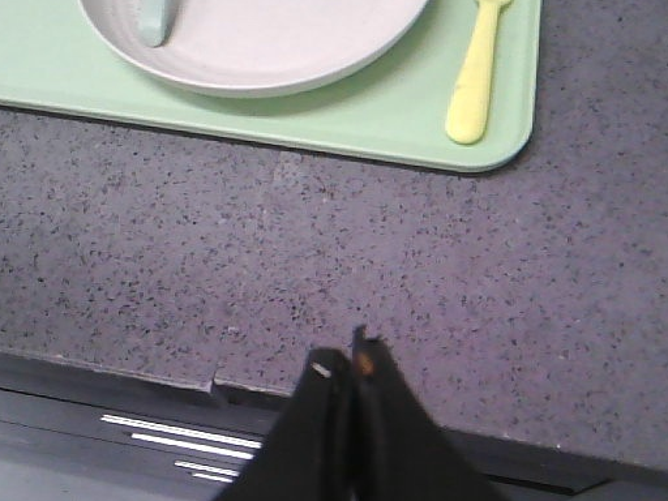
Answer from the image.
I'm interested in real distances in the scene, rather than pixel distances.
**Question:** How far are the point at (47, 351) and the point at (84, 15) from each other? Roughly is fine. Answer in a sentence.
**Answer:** The estimated distance from the point at (84, 15) to the point at (47, 351) is 19 centimetres.

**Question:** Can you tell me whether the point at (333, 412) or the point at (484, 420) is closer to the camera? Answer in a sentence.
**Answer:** Looking at the point at (333, 412) and the point at (484, 420), the camera sits closer to the point at (333, 412).

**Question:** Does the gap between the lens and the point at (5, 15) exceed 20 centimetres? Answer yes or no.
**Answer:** Yes

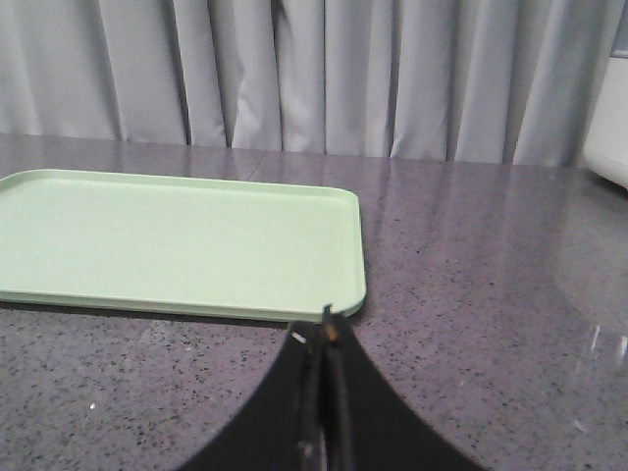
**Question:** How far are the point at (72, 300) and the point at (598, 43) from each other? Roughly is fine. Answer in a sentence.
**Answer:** The estimated distance from the point at (598, 43) to the point at (72, 300) is 71 centimetres.

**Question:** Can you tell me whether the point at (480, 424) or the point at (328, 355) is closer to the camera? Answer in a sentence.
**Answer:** Looking at the point at (480, 424) and the point at (328, 355), the camera sits closer to the point at (328, 355).

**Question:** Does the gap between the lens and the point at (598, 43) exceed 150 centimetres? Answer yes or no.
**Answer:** No

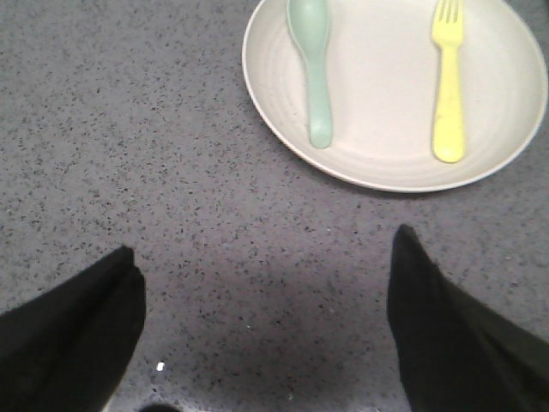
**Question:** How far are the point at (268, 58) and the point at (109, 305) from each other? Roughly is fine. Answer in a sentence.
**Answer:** The estimated distance from the point at (109, 305) to the point at (268, 58) is 28 centimetres.

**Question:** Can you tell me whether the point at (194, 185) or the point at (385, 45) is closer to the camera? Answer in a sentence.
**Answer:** Looking at the point at (194, 185) and the point at (385, 45), the camera sits closer to the point at (194, 185).

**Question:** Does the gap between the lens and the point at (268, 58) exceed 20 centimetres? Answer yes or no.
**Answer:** Yes

